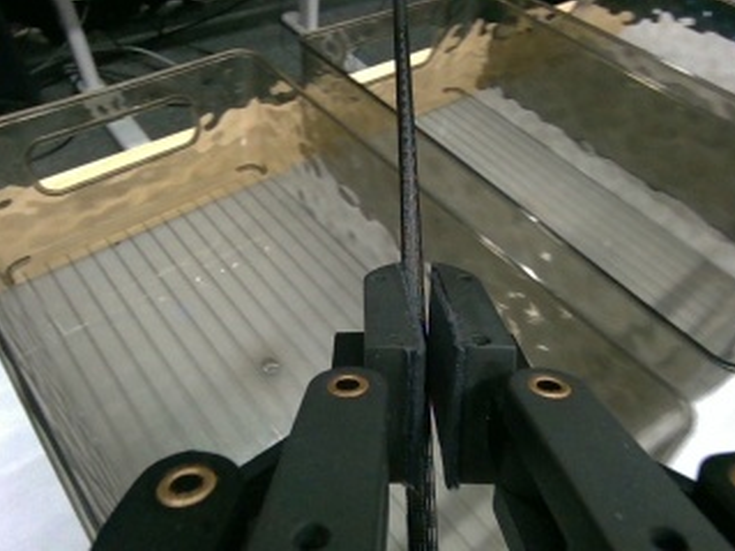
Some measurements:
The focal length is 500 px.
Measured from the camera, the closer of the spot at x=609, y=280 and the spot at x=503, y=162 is the spot at x=609, y=280.
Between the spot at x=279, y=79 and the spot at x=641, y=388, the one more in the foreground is the spot at x=641, y=388.
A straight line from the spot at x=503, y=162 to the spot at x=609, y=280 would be 177 millimetres long.
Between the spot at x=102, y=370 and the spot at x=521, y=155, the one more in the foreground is the spot at x=102, y=370.
